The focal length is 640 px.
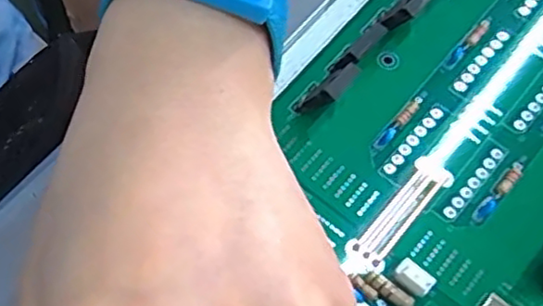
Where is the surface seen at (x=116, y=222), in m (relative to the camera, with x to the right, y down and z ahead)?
(-0.032, 0.014, 0.129)

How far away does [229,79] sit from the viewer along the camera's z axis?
16.0 centimetres

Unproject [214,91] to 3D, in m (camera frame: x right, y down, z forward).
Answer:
(-0.014, -0.015, 0.156)

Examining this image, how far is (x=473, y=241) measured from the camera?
0.792ft

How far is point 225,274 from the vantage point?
0.128 metres

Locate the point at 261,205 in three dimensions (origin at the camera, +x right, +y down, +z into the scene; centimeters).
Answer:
(-0.3, 1.2, 14.4)

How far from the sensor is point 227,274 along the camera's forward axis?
0.420ft

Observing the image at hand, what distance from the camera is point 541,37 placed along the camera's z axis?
285mm

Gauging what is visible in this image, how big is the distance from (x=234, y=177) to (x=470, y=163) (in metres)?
0.136

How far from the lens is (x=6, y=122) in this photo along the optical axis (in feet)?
1.074

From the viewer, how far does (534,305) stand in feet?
0.771

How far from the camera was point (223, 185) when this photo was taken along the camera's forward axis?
5.60 inches

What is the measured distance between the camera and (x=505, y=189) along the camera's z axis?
0.814 feet

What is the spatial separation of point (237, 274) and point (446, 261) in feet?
0.417
